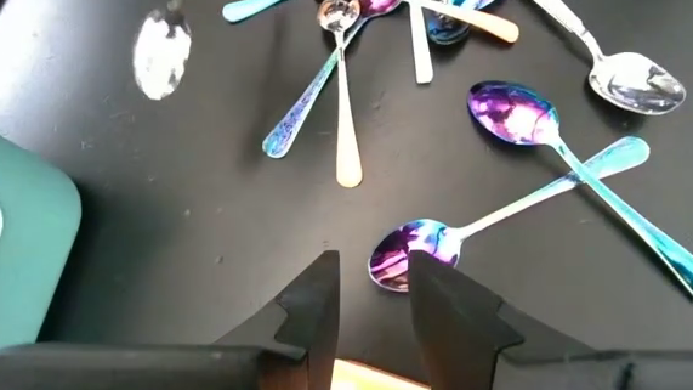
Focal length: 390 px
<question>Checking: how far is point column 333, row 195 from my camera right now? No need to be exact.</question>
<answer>That's 29 cm.</answer>
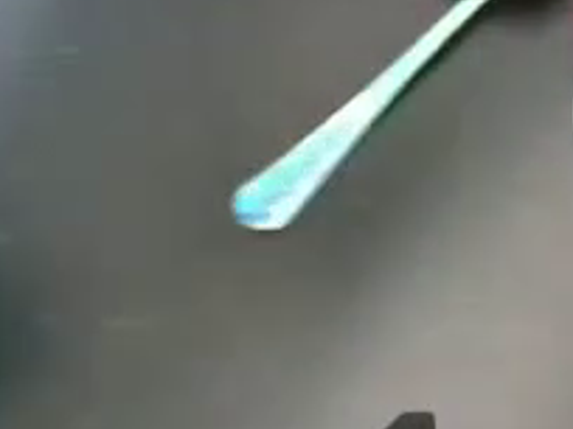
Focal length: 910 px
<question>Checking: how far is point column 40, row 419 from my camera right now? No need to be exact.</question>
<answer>That's 33 cm.</answer>
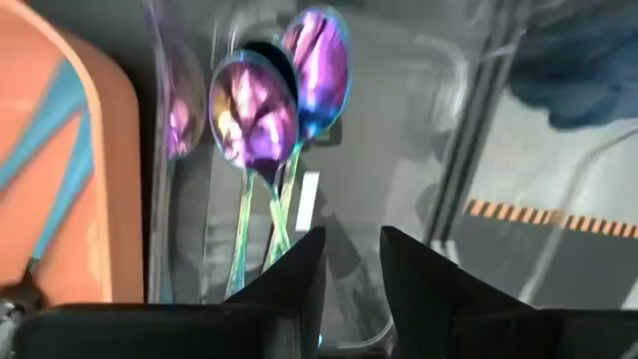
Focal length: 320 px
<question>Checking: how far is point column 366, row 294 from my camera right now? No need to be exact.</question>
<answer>That's 24 cm.</answer>
